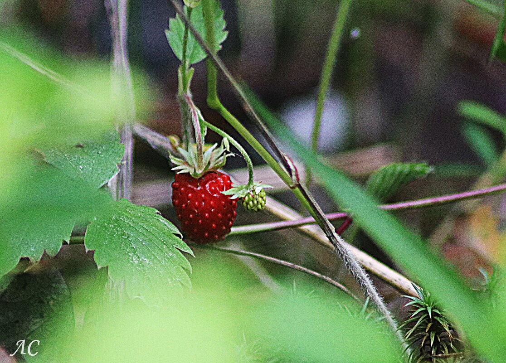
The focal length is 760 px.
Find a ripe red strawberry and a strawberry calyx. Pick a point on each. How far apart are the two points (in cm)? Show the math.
Ripe red strawberry: at (204, 205), depth ≈ 13.6 cm
Strawberry calyx: at (208, 159), depth ≈ 14.0 cm
Gap in the image plane ≈ 0.9 cm
Depth gap = 14.0 - 13.6 = 0.4 cm
Distance = √(gap in the image plane² + depth gap²) = √(0.9² + 0.4²) = 1.0 cm
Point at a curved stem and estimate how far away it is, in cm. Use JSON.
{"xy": [282, 264], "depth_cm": 14.0}
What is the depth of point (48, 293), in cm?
13.6
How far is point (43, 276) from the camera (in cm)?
13.7
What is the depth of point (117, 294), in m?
0.13
